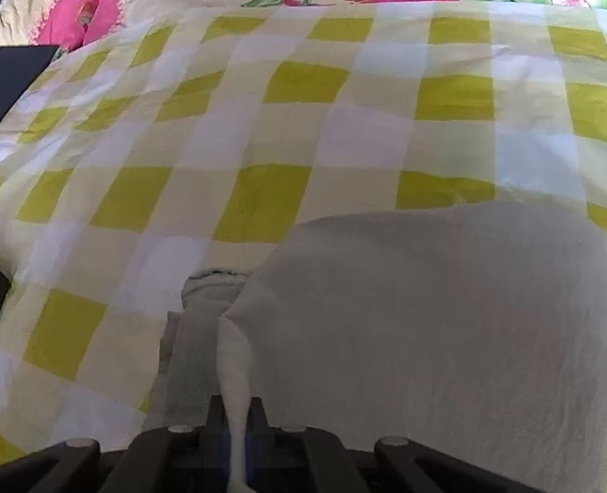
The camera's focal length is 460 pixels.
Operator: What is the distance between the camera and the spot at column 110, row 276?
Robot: 290 millimetres.
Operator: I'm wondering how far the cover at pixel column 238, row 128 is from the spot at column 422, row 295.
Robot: 213 millimetres.
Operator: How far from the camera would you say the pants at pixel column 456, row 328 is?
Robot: 155 millimetres.
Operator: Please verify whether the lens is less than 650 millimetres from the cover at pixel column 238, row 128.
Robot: Yes.
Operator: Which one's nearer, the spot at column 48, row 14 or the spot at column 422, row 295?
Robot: The spot at column 422, row 295.
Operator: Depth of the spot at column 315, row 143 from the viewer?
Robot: 295 millimetres.
